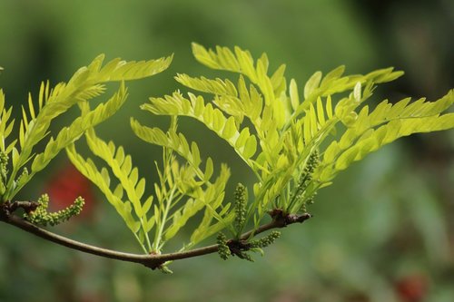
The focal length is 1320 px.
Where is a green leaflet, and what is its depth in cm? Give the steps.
Pixel: (207, 119)
Opposite edges: (151, 98), (253, 147)
Apparent size = sqrt((253 - 151)^2 + (147 - 98)^2) = 113 px
Real size: about 5.7 cm
Distance = focal length * real size / apparent size = 1320 * 5.7 / 113 = 66.6 cm
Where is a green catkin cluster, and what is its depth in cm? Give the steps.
Pixel: (54, 216)
Opposite edges: (25, 217), (83, 206)
Apparent size = sqrt((83 - 25)^2 + (217 - 206)^2) = 59 px
Real size: about 2.9 cm
Distance = focal length * real size / apparent size = 1320 * 2.9 / 59 = 64.9 cm
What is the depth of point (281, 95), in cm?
73.2
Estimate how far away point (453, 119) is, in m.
0.656
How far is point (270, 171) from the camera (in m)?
0.677
